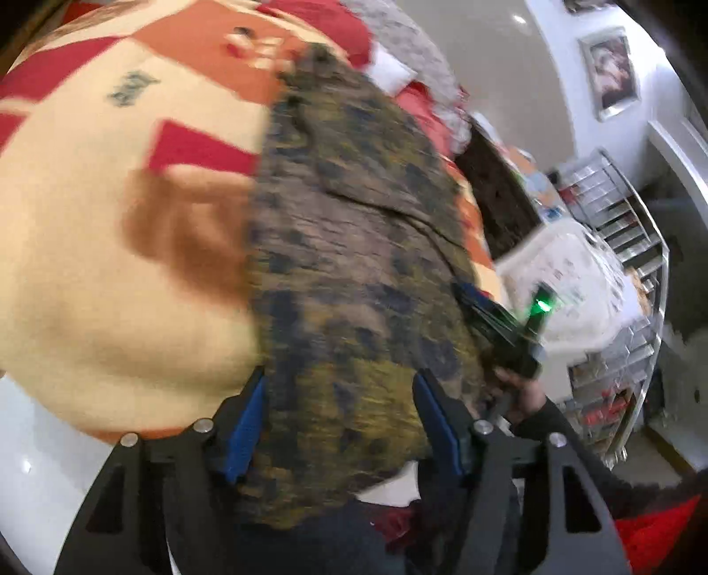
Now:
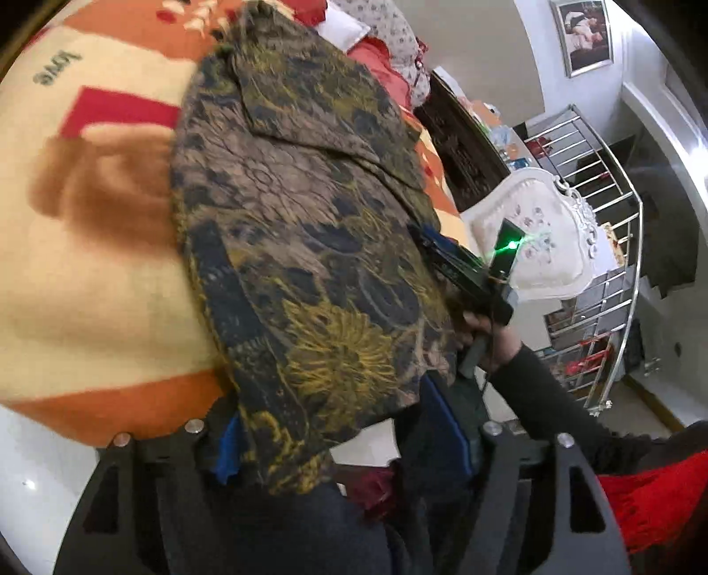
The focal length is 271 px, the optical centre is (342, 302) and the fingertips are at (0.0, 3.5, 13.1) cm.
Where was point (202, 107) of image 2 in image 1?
[279, 161]
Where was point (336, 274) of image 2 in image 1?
[395, 334]
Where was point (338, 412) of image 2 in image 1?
[392, 456]
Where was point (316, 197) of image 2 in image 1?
[378, 258]
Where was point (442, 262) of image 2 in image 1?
[479, 319]
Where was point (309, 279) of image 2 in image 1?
[374, 338]
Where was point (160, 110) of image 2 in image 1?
[238, 157]
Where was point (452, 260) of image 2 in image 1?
[489, 319]
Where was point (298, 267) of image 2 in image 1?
[365, 327]
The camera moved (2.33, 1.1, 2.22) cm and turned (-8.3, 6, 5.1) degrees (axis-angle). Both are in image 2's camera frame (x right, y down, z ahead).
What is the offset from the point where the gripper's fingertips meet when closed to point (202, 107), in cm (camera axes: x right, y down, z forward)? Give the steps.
In image 1: (279, 161)
Lens distortion: too large to triangulate
Depth ≈ 13.4 cm
Right of the camera ≈ -9.7 cm
Down from the camera ≈ -13.6 cm
Offset = (right, down, depth) − fingertips = (-9.7, -13.6, 13.4) − (0.0, 3.5, 13.1) = (-9.7, -17.1, 0.3) cm
Would the fingertips close on that exact spot? no
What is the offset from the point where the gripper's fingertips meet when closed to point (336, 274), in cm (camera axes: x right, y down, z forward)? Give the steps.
In image 1: (395, 334)
Lens distortion: small
Without the rotation = (395, 334) rotated by (8.3, -6, -5.1) degrees = (367, 291)
Disparity in x = 367 − 336 = 31 px
Pixels from centre = 367 − 342 = 25 px
Depth = (focal length × move right − pixels from centre × move ahead) ÷ disparity = (271 × 2.33 − 25 × 2.22) ÷ 31 = (631.43 − 55.5) ÷ 31 = 575.93 ÷ 31 = 18.6 cm
Right of the camera = (x − centre x) × depth ÷ focal length = (336 − 342) × 18.6 ÷ 271 = -0.4 cm
Down from the camera = (y − centre y) × depth ÷ focal length = (274 − 302) × 18.6 ÷ 271 = -1.9 cm
Offset = (right, down, depth) − fingertips = (-0.4, -1.9, 18.6) − (0.0, 3.5, 13.1) = (-0.4, -5.4, 5.5) cm
Would the fingertips close on that exact spot? no
